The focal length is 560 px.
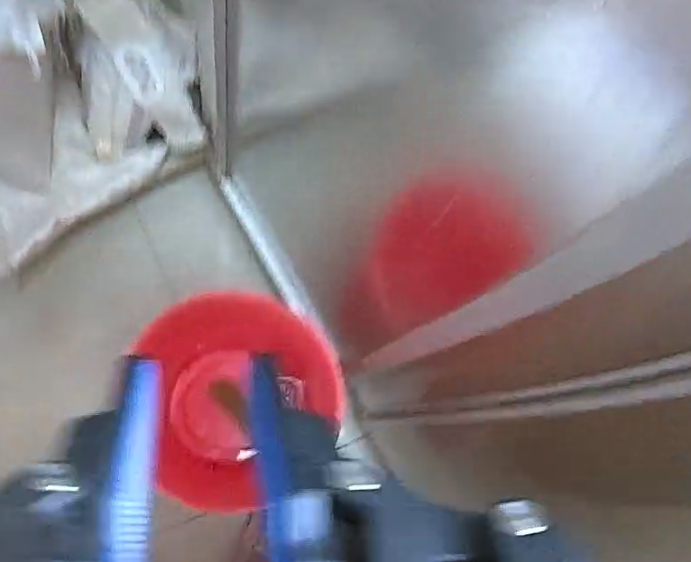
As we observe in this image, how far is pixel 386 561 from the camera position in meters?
0.070

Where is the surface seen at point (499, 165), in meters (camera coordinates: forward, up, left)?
(0.260, 0.054, -0.078)

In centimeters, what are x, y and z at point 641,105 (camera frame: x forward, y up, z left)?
(16.8, 5.6, -10.9)

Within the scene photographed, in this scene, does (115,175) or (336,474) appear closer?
(336,474)

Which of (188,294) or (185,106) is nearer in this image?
(185,106)

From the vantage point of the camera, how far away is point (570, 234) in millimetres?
240

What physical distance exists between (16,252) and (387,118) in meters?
0.497

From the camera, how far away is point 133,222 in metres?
0.733

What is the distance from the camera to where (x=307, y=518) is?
0.272ft

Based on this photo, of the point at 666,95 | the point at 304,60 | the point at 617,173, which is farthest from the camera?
the point at 304,60

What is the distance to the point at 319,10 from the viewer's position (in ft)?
0.997

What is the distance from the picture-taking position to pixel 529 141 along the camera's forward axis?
232 mm

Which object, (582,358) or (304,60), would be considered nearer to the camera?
(582,358)

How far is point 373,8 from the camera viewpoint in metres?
0.267

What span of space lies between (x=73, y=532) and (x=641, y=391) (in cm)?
25.5

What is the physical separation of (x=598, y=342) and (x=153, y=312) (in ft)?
1.984

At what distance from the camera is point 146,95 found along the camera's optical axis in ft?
1.778

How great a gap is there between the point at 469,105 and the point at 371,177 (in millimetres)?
135

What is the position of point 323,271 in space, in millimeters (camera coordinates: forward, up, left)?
(571, 10, 23)

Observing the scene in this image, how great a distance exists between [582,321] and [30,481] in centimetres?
25.3

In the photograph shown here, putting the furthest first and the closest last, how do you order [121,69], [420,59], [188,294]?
[188,294] > [121,69] > [420,59]

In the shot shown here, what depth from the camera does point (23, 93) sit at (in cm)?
44.8

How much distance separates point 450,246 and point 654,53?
202 millimetres
